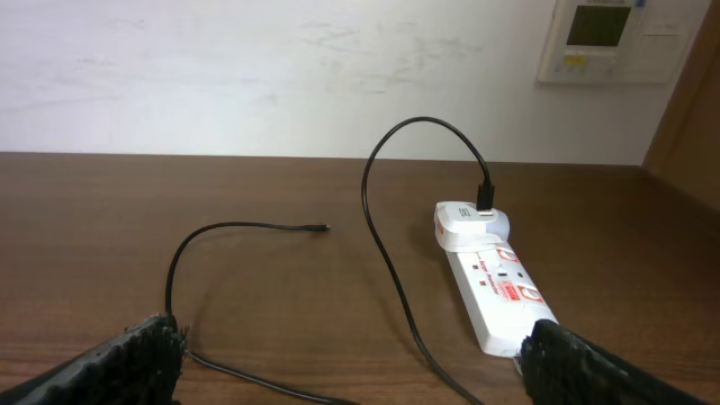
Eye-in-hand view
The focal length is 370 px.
The depth at the spot at x=441, y=100 is 593 millimeters.
Measured from the camera, the spot at x=353, y=28 is 534 millimeters away.
When the spot at x=51, y=381 and the spot at x=439, y=91 are compared by distance to the camera, the closer is the spot at x=51, y=381.
The spot at x=560, y=57 is at a depth of 555 millimeters.
Of the spot at x=606, y=386 and the spot at x=285, y=108, the one farther from the camera is the spot at x=285, y=108.
The vector from the spot at x=285, y=108 to the spot at x=441, y=100 has a length of 253 millimeters.
The spot at x=560, y=57 lies at a distance from the spot at x=439, y=91 of about 188 millimeters.
